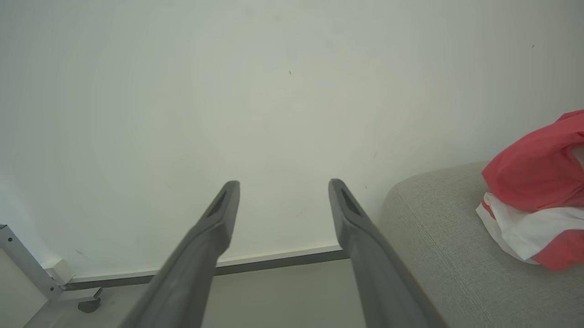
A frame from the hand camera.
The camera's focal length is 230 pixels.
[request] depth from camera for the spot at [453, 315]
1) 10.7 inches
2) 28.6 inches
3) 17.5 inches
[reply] 1) 10.7 inches
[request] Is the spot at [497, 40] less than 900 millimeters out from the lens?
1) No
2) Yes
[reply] 2) Yes
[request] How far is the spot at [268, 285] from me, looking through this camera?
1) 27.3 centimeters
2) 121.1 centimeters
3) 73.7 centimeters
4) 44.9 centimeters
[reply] 3) 73.7 centimeters
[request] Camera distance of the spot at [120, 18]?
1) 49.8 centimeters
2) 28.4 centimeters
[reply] 1) 49.8 centimeters
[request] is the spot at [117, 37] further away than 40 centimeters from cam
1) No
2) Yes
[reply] 2) Yes
